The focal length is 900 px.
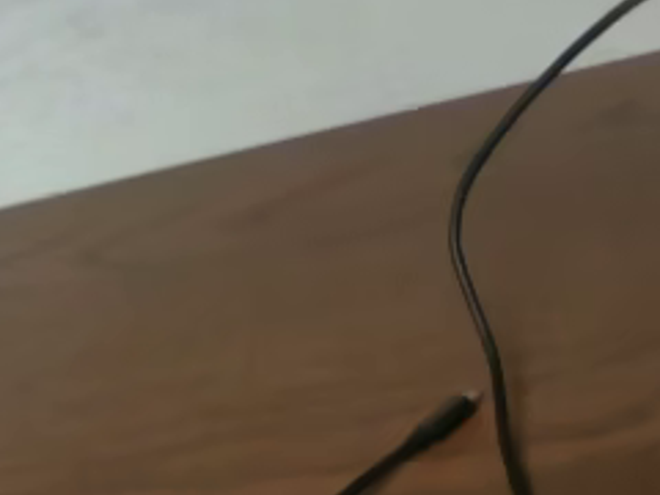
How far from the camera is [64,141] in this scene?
64.9cm

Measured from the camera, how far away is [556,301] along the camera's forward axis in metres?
0.393

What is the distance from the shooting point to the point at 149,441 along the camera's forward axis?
397 mm

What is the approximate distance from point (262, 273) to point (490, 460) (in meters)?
0.200

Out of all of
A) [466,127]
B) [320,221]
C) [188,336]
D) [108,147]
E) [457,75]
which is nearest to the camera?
[188,336]

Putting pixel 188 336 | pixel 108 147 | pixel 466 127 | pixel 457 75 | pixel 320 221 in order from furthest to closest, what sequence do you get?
pixel 108 147 → pixel 457 75 → pixel 466 127 → pixel 320 221 → pixel 188 336

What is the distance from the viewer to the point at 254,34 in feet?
1.967

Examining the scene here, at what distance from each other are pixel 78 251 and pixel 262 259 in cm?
14.3

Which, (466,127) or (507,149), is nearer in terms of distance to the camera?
(507,149)

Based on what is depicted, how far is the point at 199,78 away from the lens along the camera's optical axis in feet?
2.028

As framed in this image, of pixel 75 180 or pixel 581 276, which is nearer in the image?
pixel 581 276

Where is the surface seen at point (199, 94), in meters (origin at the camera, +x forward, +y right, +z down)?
(0.624, -0.088, -0.105)

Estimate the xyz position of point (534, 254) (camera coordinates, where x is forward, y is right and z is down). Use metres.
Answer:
(0.429, 0.101, 0.003)

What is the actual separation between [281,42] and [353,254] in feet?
0.631

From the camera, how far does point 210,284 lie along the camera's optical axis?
0.493 metres

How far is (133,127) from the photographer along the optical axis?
2.099 feet

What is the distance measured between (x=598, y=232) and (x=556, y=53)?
20.7cm

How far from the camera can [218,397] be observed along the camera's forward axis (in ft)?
1.338

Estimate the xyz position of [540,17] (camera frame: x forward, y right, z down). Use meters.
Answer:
(0.582, 0.140, -0.152)

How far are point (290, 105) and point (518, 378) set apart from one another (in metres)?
0.323

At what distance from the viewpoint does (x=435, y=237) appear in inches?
18.41

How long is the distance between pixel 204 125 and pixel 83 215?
103mm

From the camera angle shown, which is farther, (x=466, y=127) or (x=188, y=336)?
(x=466, y=127)
